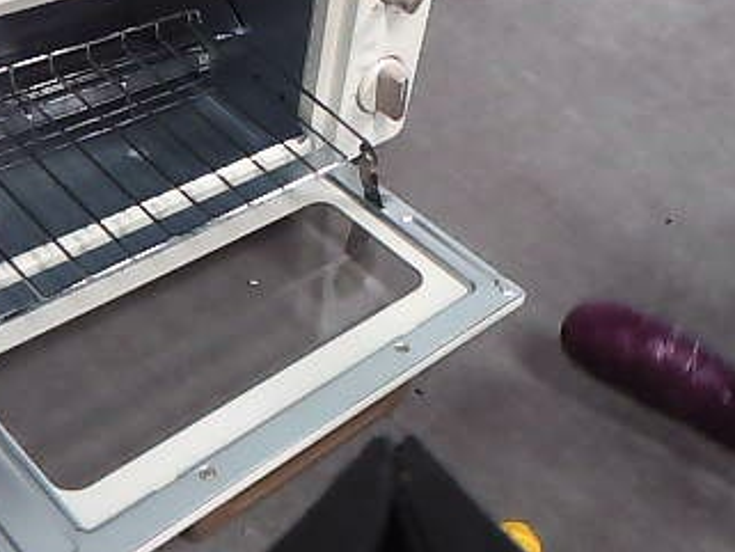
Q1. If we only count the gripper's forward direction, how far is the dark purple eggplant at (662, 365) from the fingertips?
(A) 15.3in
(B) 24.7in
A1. (A) 15.3in

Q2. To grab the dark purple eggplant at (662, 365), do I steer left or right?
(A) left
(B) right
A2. (B) right

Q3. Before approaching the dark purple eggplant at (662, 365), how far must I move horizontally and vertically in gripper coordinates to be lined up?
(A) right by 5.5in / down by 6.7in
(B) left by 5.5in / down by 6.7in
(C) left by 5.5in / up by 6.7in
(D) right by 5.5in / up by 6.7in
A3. (A) right by 5.5in / down by 6.7in

